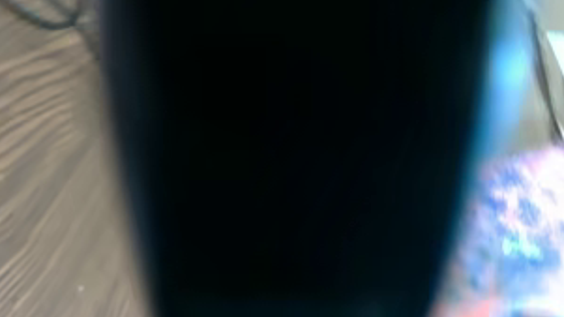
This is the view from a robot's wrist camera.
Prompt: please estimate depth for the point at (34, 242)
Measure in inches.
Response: 13.3in

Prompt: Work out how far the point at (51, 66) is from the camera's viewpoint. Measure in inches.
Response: 15.6in

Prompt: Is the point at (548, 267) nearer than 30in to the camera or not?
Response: no

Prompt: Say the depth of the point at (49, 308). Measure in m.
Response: 0.337m

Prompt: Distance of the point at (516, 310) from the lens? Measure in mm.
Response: 1126mm

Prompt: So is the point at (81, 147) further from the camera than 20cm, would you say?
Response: yes

